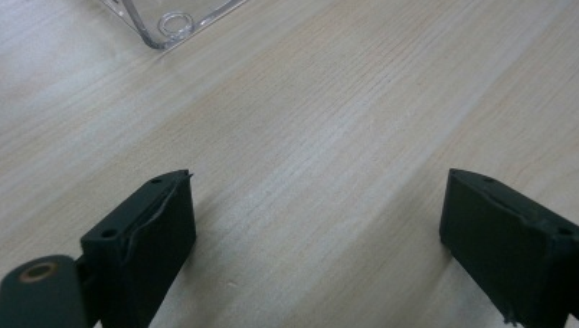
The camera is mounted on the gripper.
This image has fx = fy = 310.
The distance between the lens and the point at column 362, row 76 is 14 cm.
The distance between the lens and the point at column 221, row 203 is 11 cm.
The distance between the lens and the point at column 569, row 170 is 12 cm.
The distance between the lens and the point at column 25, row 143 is 12 cm.
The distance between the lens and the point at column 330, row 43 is 15 cm.
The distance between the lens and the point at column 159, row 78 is 14 cm.
